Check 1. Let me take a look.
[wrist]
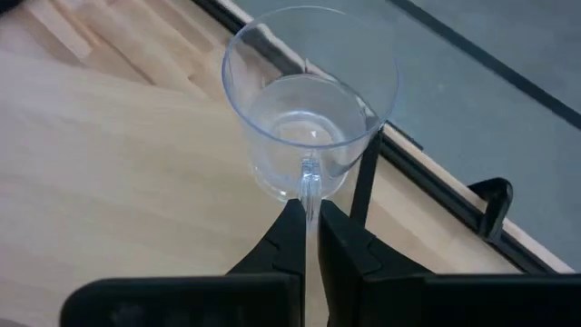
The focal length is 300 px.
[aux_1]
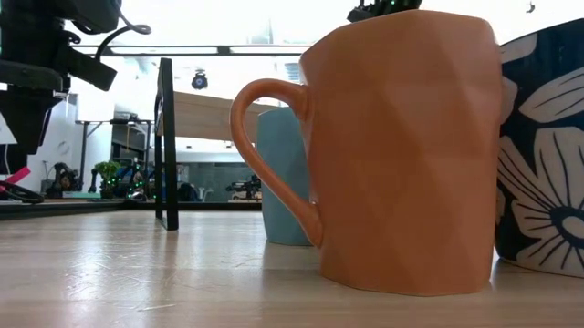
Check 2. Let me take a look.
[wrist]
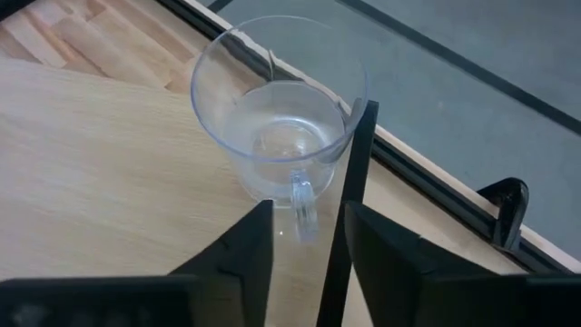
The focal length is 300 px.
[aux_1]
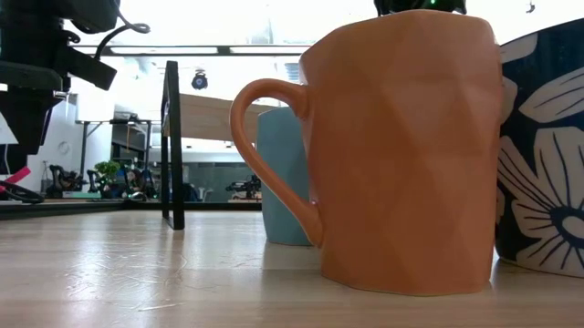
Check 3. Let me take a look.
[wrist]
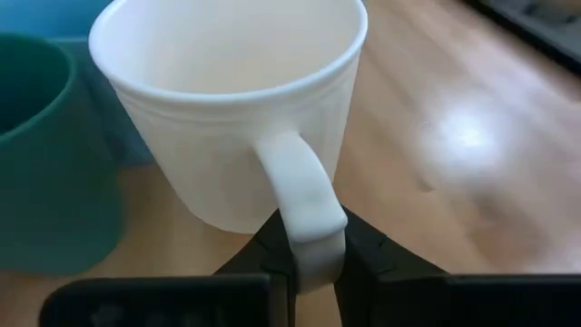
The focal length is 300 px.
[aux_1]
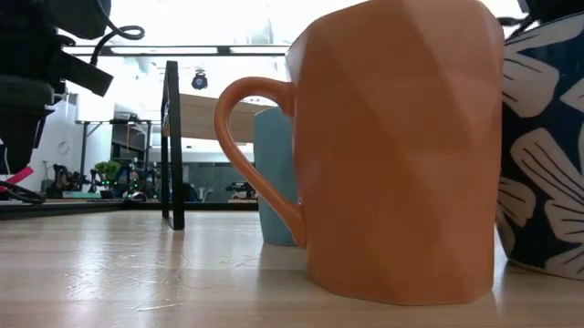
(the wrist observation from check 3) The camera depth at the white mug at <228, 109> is 75 mm.
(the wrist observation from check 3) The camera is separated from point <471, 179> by 231 mm.
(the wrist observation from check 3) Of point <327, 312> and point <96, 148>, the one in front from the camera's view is point <96, 148>.
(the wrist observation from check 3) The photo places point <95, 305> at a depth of 35 mm.
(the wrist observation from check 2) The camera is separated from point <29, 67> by 225 mm.
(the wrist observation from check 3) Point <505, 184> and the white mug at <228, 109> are 244 mm apart.
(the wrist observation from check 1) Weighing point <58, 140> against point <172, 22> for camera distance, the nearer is point <58, 140>.
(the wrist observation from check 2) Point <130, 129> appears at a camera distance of 204 mm.
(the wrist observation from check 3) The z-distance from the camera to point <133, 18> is 107 mm.
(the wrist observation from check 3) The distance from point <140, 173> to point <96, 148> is 77 mm.
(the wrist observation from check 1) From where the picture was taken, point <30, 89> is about 248 mm away.
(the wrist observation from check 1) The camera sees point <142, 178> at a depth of 228 mm.
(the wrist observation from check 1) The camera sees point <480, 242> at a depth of 359 mm.
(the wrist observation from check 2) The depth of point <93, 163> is 195 mm.
